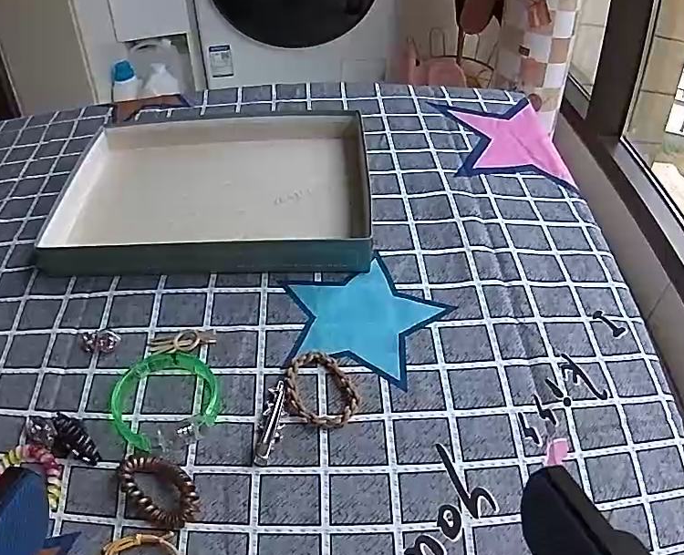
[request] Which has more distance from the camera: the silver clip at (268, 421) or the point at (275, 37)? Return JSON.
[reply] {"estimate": "point at (275, 37)"}
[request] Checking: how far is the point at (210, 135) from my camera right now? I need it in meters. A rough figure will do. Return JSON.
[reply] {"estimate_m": 0.60}
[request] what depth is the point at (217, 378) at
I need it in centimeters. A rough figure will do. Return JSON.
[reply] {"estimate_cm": 39}
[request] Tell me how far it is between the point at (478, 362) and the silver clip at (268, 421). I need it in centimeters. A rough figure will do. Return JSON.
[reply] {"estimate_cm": 16}
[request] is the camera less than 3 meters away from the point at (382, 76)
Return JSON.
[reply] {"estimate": true}
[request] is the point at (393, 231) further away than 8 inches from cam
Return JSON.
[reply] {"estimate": true}
